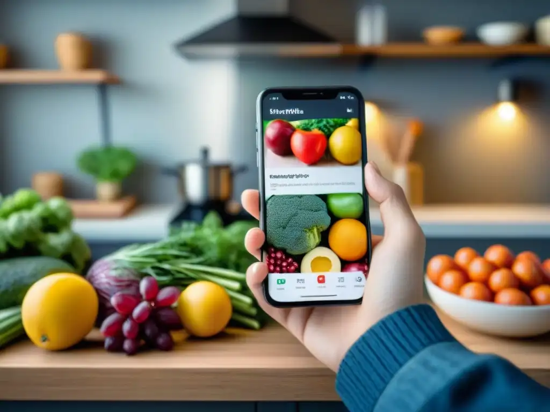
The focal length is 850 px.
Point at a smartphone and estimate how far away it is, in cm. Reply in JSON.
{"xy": [312, 195], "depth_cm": 56.6}
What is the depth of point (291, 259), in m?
0.560
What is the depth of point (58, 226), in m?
0.700
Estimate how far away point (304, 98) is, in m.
0.577
